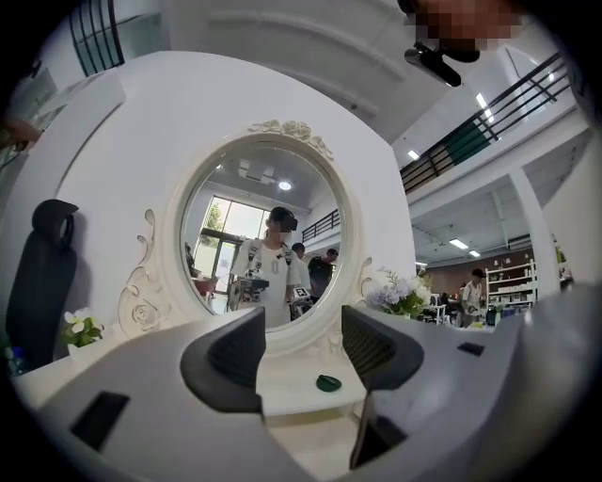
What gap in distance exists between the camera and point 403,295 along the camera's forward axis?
1.139ft

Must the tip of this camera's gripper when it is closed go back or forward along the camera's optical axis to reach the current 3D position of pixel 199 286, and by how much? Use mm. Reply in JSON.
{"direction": "forward", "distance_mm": 154}

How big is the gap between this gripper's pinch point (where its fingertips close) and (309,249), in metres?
0.289

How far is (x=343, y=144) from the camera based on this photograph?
1.762ft

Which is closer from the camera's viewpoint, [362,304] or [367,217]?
[362,304]

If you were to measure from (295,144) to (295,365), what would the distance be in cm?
64.6

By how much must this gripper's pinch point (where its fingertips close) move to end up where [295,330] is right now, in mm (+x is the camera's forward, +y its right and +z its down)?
(183, -29, 155)

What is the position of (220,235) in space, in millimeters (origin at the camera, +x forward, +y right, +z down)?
(315, -205, -11)

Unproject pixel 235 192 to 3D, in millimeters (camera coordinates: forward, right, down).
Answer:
(354, -189, -131)

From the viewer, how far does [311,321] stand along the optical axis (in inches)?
12.29

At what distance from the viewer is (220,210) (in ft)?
1.075

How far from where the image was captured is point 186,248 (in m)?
0.268

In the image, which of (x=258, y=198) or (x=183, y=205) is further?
(x=258, y=198)

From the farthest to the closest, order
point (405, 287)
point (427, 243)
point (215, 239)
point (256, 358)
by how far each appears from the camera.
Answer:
point (427, 243)
point (405, 287)
point (215, 239)
point (256, 358)

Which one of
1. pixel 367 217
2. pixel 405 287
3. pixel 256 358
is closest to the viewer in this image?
pixel 256 358

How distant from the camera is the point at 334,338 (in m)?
0.322

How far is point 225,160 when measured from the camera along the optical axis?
1.126ft

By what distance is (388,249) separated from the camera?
490mm

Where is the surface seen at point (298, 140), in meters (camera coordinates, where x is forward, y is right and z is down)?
(0.419, -0.021, -0.336)

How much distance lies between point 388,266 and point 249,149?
2.021 feet

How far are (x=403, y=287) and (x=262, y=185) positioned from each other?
510mm

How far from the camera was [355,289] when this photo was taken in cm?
37.5

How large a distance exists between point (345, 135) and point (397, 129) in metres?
4.110

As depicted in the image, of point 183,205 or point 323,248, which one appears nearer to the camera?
point 183,205

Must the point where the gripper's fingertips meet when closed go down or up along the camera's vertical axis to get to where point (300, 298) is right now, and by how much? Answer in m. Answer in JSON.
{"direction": "down", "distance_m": 0.096}

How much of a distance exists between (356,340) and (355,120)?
1.083 metres

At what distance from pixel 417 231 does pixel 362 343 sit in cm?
422.5
